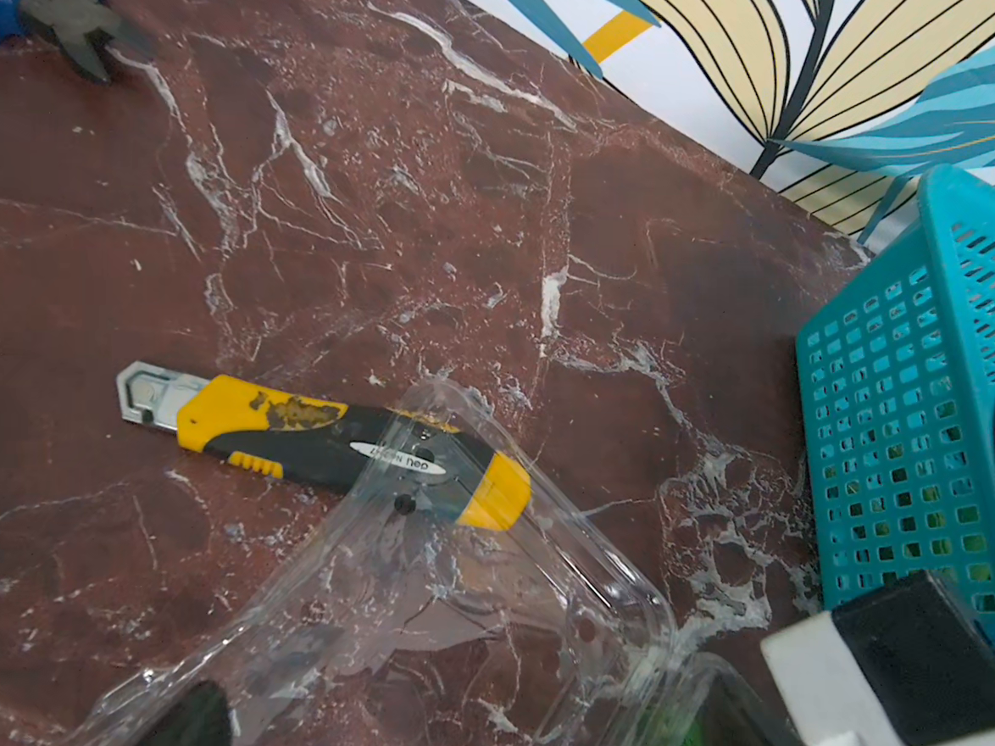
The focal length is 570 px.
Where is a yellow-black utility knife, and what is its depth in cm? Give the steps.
Pixel: (281, 434)
Endpoints: (118, 390), (531, 493)
Size in the image = √((531 - 118)² + (493 - 390)²) = 426 px
True size ≈ 15.8 cm
Distance from the camera = focal length × true size / size in the image = 570 × 15.8 / 426 = 21.1 cm
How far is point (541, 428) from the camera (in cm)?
27.0
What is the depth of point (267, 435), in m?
0.204
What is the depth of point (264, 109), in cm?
26.5
